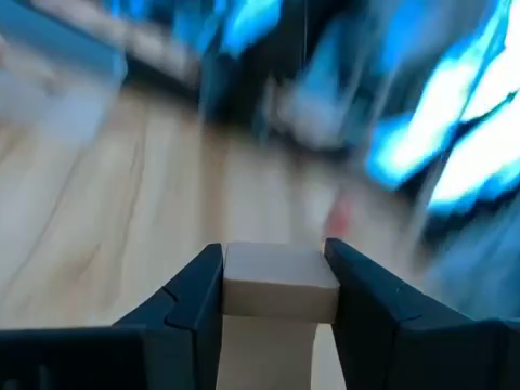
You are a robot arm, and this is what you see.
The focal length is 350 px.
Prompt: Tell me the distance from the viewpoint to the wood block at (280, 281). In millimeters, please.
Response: 87 millimeters.

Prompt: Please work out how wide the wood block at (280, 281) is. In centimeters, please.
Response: My estimate is 2.8 centimeters.

